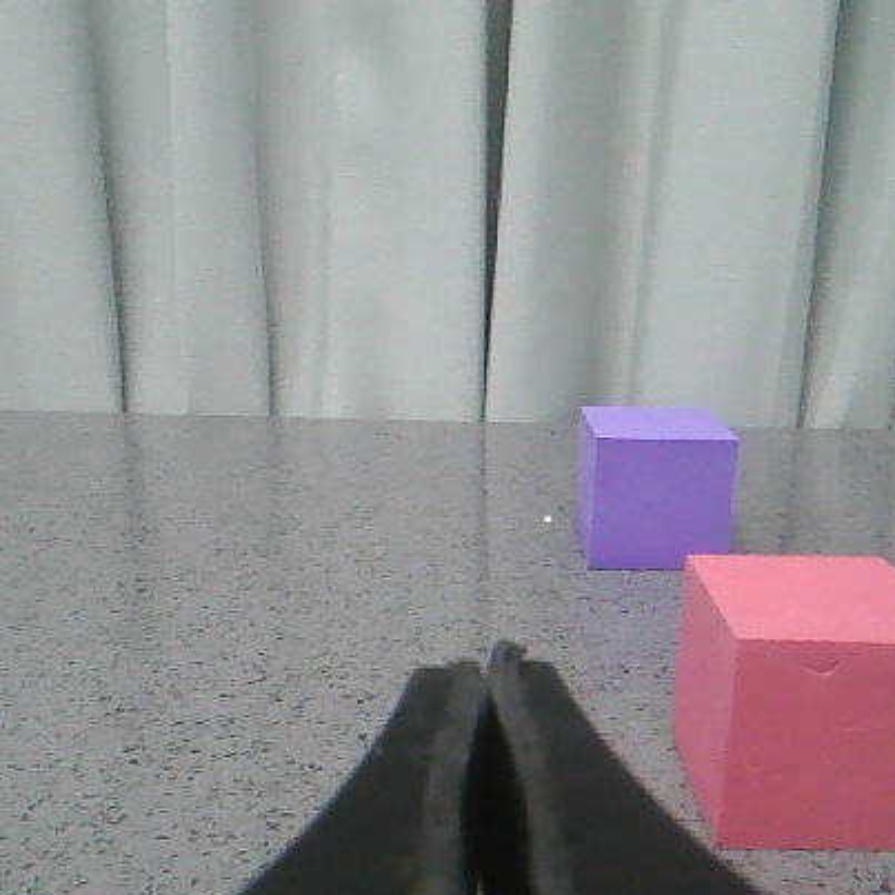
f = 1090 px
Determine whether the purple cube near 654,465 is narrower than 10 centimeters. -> yes
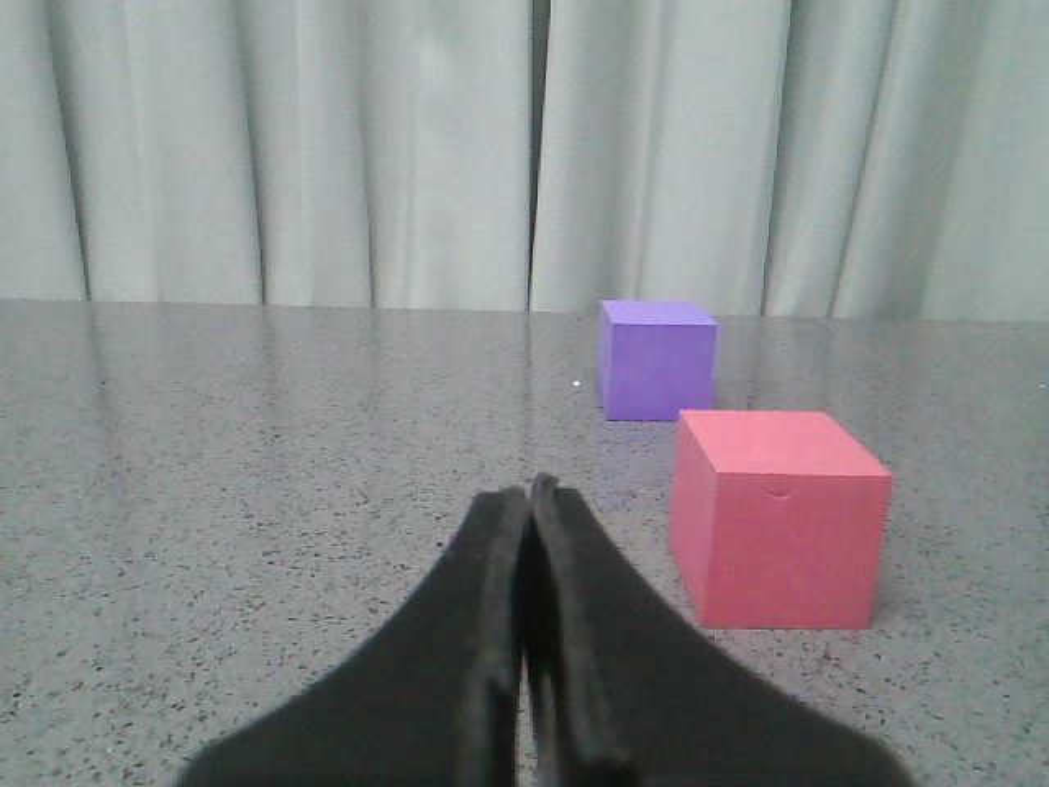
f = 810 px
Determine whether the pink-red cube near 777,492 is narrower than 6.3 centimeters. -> no
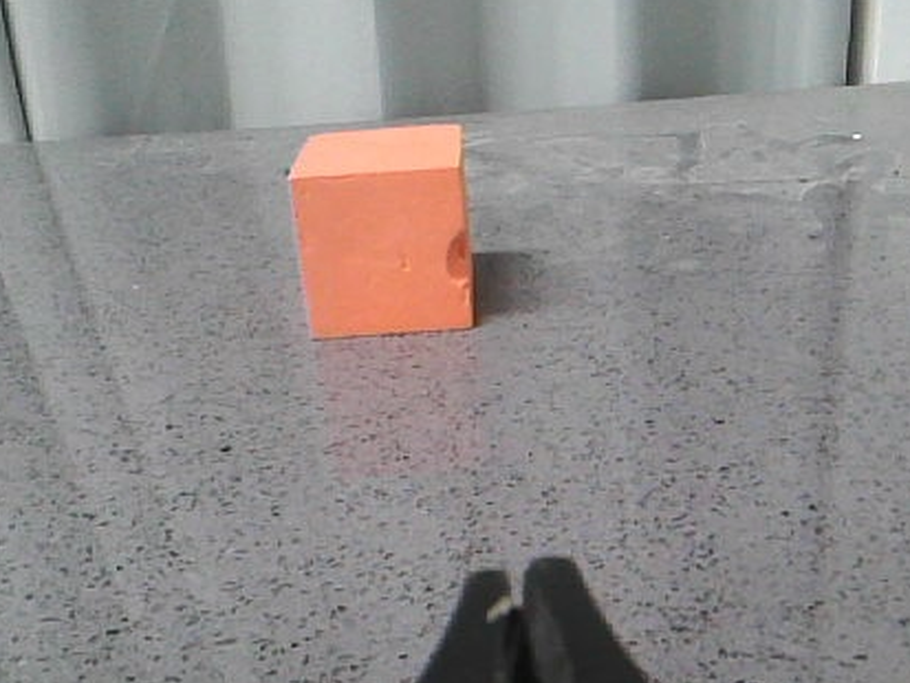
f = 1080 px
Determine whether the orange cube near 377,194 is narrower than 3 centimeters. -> no
